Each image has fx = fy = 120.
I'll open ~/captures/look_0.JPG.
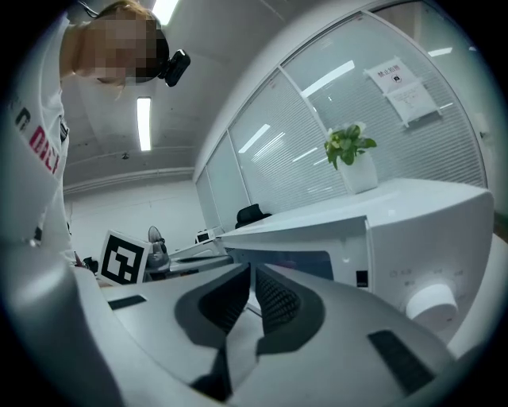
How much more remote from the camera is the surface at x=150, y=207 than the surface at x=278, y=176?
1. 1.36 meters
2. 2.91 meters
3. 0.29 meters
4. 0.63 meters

1

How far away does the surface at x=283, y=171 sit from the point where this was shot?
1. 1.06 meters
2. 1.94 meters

1

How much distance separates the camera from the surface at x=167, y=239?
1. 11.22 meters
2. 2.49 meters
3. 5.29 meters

2

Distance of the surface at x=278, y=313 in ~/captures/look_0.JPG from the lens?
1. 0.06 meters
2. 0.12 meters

1

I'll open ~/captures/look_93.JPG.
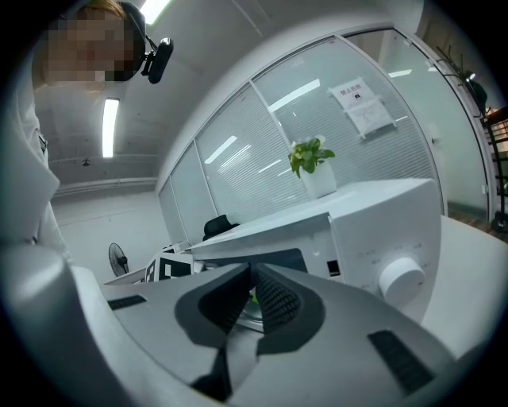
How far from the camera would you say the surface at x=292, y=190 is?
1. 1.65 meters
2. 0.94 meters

2

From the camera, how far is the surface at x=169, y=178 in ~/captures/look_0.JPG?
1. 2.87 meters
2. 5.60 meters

1

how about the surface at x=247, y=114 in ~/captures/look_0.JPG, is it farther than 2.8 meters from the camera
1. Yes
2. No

2

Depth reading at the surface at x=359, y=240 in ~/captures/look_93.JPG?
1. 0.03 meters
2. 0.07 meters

2

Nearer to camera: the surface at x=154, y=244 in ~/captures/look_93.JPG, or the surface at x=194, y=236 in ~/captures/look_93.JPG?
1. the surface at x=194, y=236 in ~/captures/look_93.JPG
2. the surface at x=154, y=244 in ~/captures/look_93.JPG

1

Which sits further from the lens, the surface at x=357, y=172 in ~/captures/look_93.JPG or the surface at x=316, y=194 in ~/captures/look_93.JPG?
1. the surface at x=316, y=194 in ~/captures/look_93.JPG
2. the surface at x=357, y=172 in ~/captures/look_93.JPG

2

